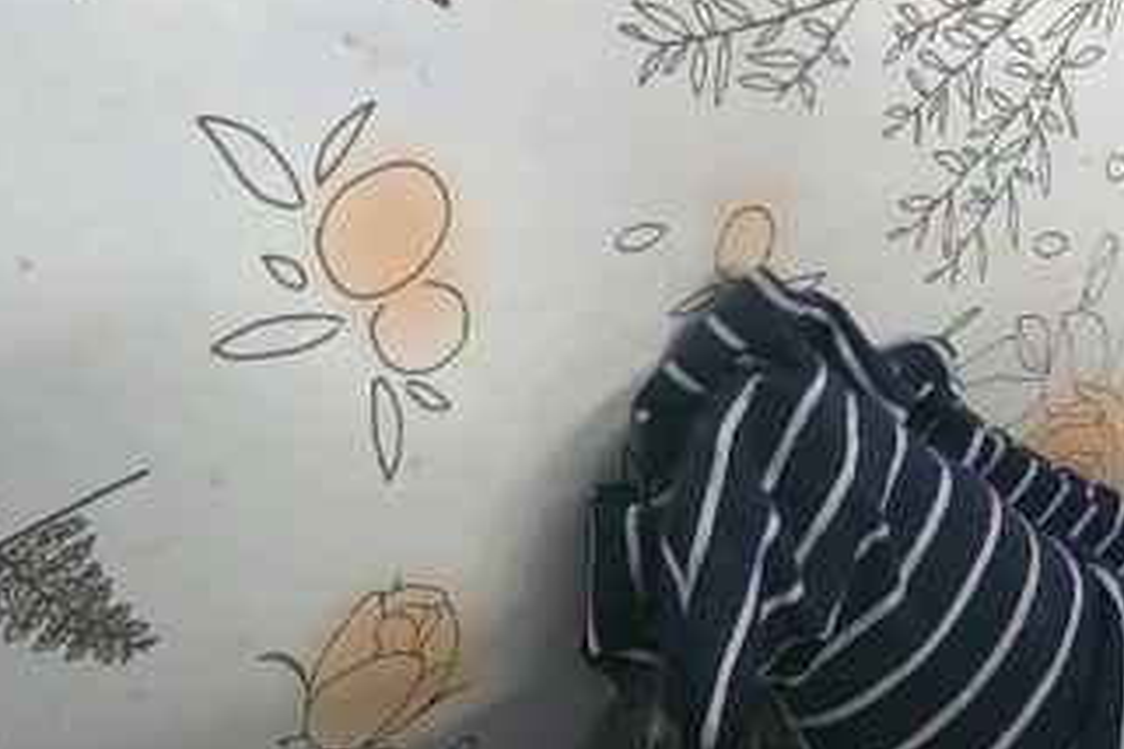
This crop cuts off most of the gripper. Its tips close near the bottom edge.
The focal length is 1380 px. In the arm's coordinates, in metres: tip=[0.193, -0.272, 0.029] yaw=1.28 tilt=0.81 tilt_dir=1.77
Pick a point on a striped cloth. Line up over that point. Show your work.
Striped cloth: at (1048, 677)
Going straight down, the gripper lands at: (615, 656)
Gap right in the picture ~ 0.025 m
Gap up in the picture ~ 0.006 m
Picture right, in the arm's axes = (cos(yaw), sin(yaw)) = (cos(1.28), sin(1.28)) = (0.287, 0.958)
Picture up, in the arm's axes = (-sin(yaw), cos(yaw)) = (-0.958, 0.287)
Move = gap right * picture right + gap up * picture up = 0.025 * (0.287, 0.958) + 0.006 * (-0.958, 0.287) = (0.001, 0.026) m
Goal = tip + move = (0.193, -0.272) + (0.001, 0.026) = (0.194, -0.246) m
Distance to move = sqrt(0.001**2 + 0.026**2) = 0.026 m
Lined up before the move (within 0.02 m)? 0.026 >= 0.02, so no
